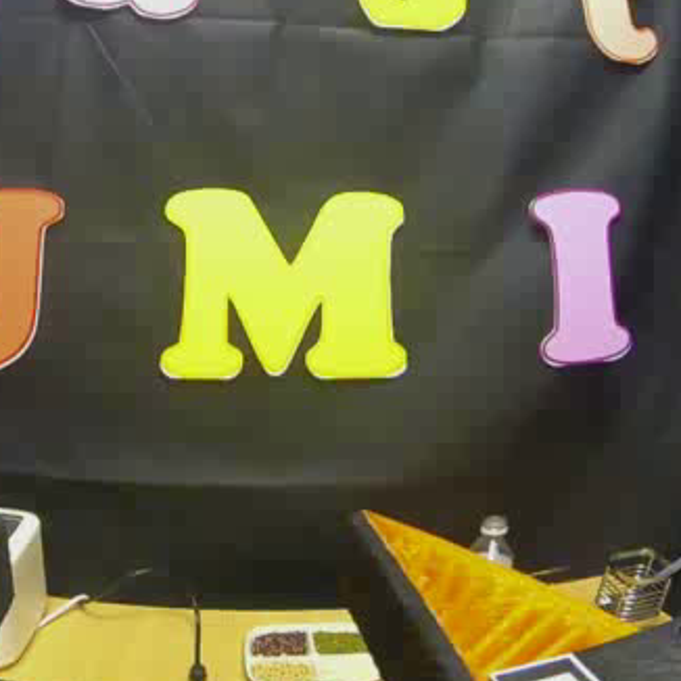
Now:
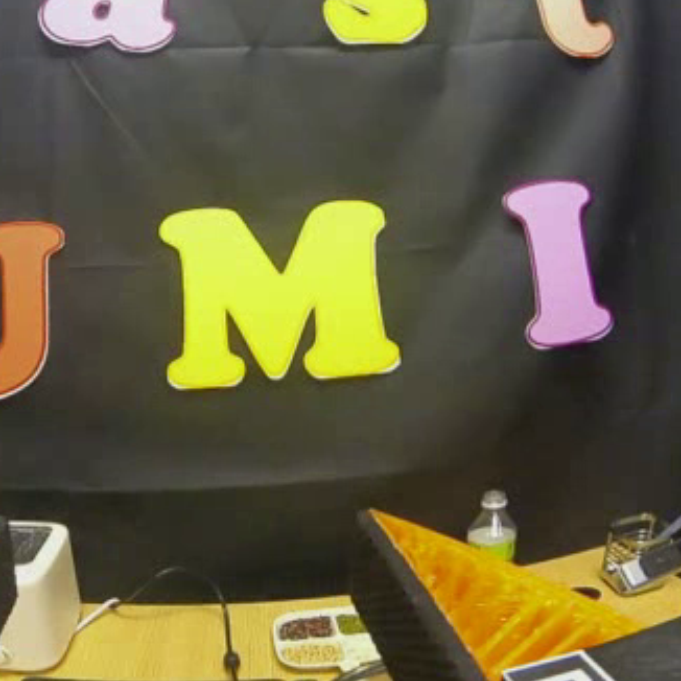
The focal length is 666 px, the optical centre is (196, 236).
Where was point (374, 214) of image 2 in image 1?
[393, 209]
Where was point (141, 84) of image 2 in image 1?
[158, 53]
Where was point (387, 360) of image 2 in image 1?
[393, 364]
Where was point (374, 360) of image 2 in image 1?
[380, 363]
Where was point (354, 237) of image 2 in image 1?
[369, 231]
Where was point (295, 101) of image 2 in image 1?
[319, 83]
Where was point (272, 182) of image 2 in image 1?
[288, 167]
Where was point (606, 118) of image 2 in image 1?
[644, 129]
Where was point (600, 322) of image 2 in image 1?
[618, 343]
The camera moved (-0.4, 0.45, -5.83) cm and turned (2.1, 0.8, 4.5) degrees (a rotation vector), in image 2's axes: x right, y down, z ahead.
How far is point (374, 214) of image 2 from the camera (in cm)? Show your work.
In image 1: (393, 209)
Lens distortion: too large to triangulate
Depth by eye ≈ 99.6 cm
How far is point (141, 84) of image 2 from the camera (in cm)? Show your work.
In image 1: (158, 53)
Lens distortion: too large to triangulate
Depth by eye ≈ 103.0 cm
